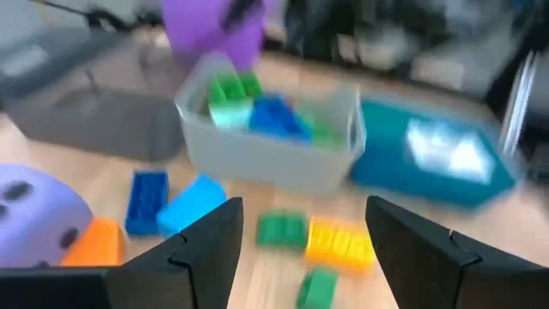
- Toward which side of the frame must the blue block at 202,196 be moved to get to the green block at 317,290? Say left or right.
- right
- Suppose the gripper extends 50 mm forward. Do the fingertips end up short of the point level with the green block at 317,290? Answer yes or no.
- yes
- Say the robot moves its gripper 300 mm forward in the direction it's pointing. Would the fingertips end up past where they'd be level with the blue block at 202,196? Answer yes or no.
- yes
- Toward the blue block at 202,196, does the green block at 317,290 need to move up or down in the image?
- up
